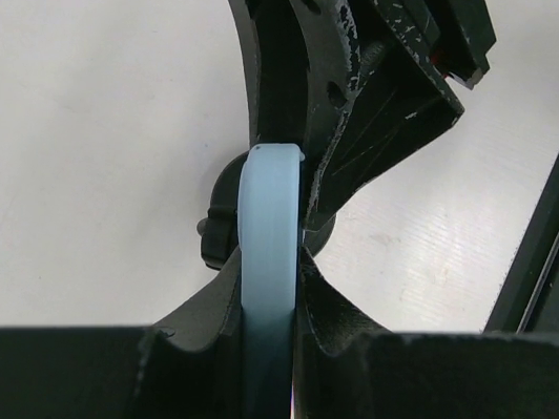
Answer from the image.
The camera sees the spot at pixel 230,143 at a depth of 382 millimetres.
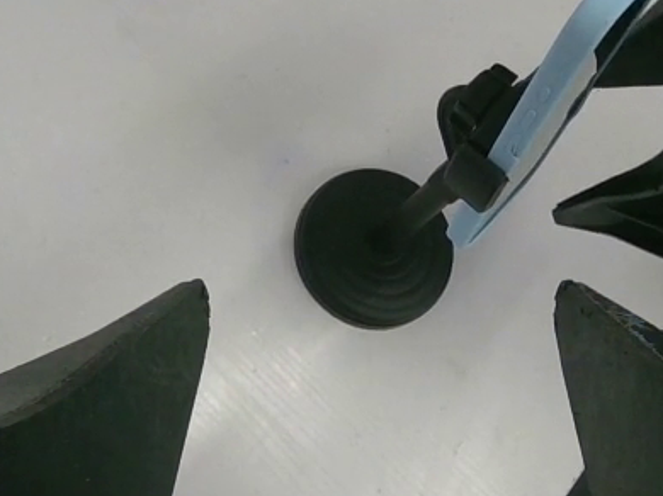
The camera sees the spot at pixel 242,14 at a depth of 488 millimetres.
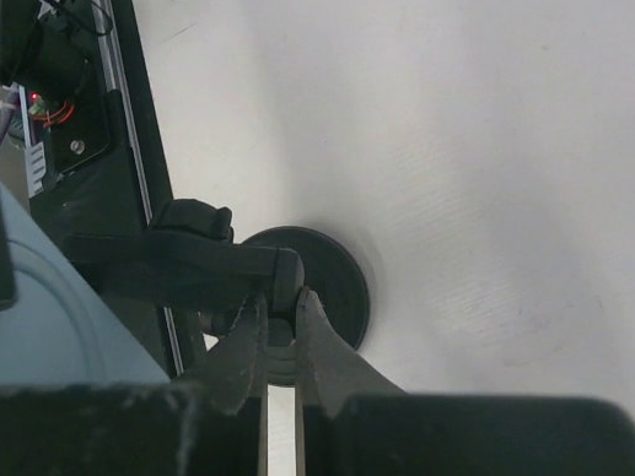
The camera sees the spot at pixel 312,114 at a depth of 380 millimetres.
